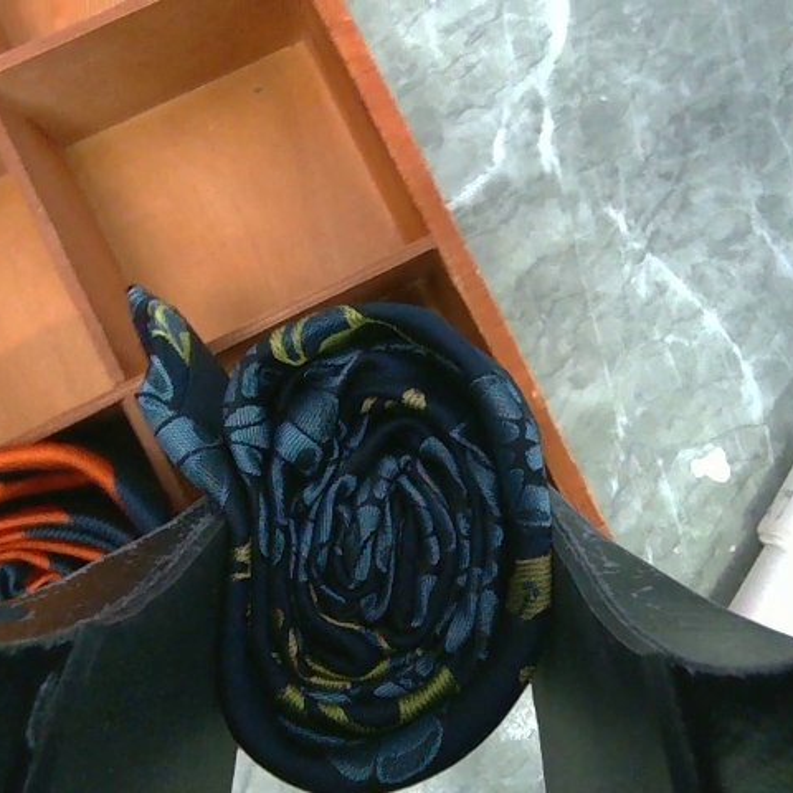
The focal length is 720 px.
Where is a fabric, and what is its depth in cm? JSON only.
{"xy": [360, 450], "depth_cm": 11.9}
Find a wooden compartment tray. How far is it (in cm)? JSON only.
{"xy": [5, 156], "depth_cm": 16.9}
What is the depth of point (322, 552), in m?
0.117
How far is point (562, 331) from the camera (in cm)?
22.8
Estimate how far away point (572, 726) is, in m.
0.078
